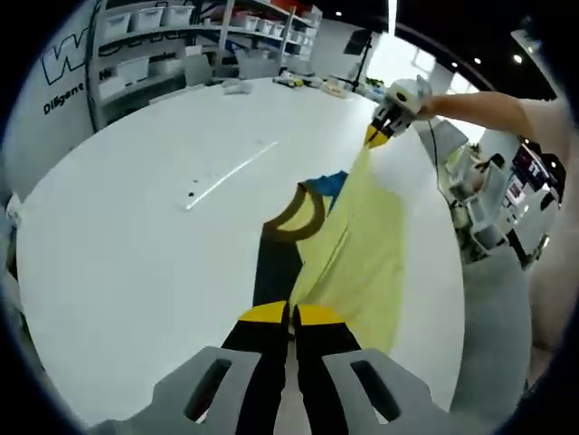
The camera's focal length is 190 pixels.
is the point at (251, 99) behind the point at (241, 132) depth-wise
True or false?
true
Hey, which is nearer the camera, the point at (202, 213) or the point at (156, 105)?
The nearer one is the point at (202, 213).
Out of the point at (372, 68) and the point at (213, 282), which is closer in?
The point at (213, 282), I think.
Report the depth value at the point at (182, 101).
Around 565mm.
